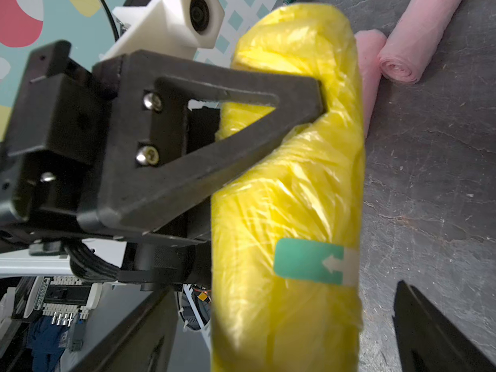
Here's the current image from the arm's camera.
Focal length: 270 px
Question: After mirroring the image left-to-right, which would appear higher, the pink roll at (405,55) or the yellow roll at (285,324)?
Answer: The pink roll.

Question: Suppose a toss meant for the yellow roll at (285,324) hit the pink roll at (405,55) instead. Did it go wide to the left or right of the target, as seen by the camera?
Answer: Right.

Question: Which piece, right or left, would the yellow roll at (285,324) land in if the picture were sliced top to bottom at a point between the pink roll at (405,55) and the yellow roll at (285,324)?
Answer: Left.

